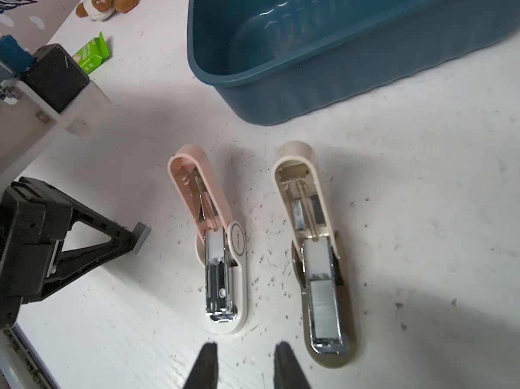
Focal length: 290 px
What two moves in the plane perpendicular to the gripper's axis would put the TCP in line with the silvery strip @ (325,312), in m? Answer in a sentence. The gripper should go 0.044 m to the right and 0.037 m down.
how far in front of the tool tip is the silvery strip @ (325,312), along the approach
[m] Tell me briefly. 0.049 m more.
